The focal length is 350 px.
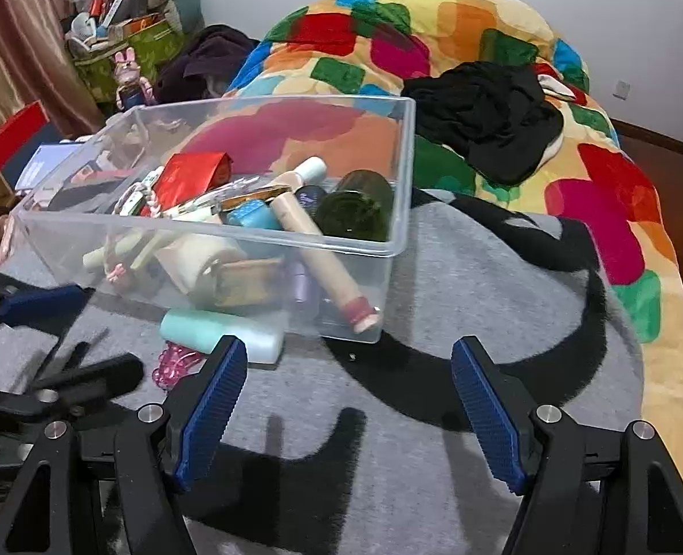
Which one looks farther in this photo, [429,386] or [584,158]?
[584,158]

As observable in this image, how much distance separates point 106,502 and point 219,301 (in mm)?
126

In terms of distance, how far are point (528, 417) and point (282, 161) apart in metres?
0.263

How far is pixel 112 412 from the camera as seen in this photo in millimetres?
153

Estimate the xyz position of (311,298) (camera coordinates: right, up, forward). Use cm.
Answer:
(-1.4, -1.0, 15.9)

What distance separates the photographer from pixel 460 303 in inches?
7.73

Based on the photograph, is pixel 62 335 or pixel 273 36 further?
pixel 273 36

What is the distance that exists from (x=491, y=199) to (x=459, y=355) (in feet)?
1.372

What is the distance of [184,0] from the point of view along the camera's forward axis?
1.203m

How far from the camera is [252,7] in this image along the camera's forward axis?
1.331m

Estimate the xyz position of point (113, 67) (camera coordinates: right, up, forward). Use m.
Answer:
(-1.137, 1.009, 1.241)

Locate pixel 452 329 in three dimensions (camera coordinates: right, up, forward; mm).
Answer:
(60, -29, 186)

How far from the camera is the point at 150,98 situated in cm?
97.4

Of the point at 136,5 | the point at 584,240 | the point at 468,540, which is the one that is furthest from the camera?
the point at 136,5

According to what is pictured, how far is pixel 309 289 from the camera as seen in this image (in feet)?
0.503

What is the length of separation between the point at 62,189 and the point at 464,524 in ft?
1.073

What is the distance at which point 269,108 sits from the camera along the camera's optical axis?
0.247m

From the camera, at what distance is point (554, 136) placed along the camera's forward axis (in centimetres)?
46.7

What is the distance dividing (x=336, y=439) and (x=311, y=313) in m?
0.061

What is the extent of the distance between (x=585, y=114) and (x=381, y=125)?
571mm

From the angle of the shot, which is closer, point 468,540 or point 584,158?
point 468,540

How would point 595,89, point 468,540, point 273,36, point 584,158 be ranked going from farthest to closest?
point 595,89 → point 273,36 → point 584,158 → point 468,540

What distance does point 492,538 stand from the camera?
0.111 m
